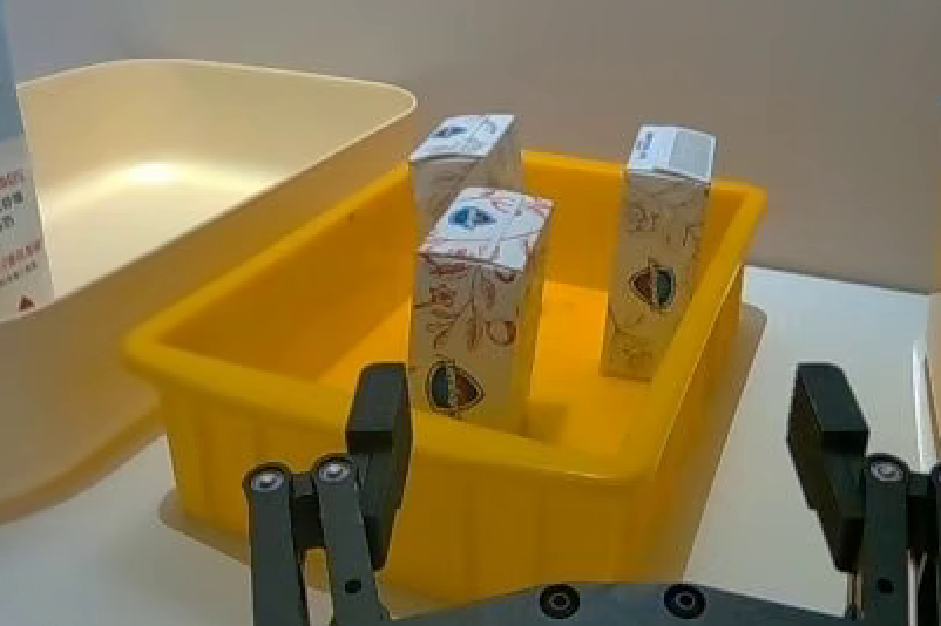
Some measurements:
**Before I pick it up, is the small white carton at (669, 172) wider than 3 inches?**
no

